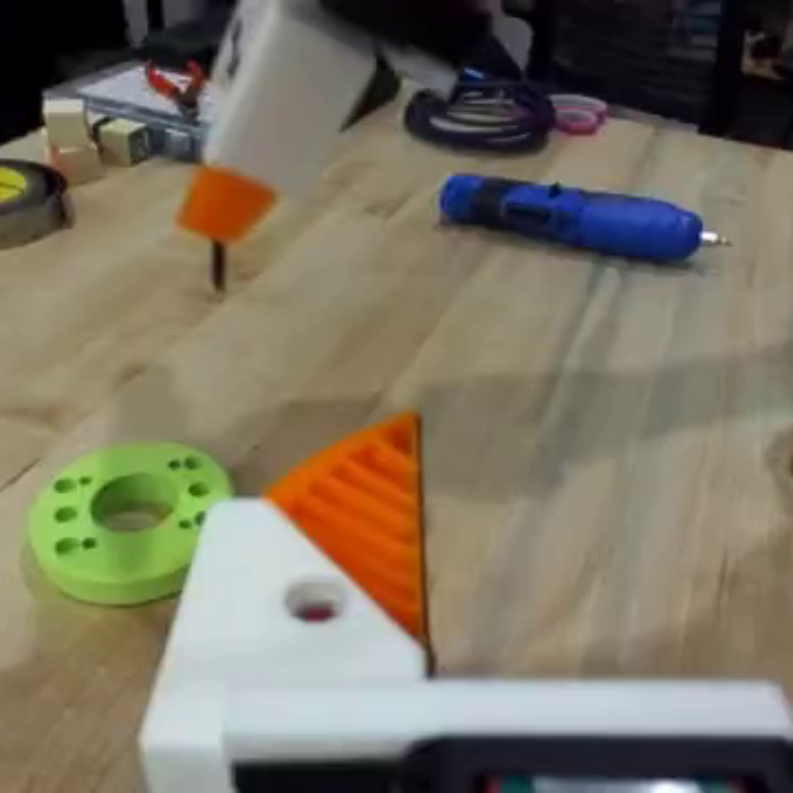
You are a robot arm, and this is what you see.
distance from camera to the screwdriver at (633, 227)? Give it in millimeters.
607 millimeters
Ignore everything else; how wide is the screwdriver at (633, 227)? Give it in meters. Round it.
0.04 meters
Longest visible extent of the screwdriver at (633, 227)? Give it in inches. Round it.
9 inches
